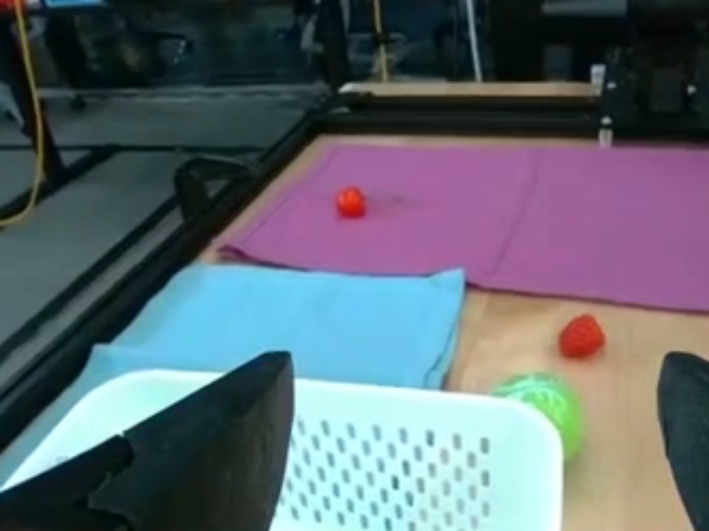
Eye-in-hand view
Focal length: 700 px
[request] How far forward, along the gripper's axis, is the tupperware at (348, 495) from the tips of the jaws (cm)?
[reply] 15.3 centimetres.
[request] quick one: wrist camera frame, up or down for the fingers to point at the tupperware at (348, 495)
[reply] Down.
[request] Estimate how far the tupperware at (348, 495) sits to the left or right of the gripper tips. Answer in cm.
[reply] 4.1 centimetres to the left.
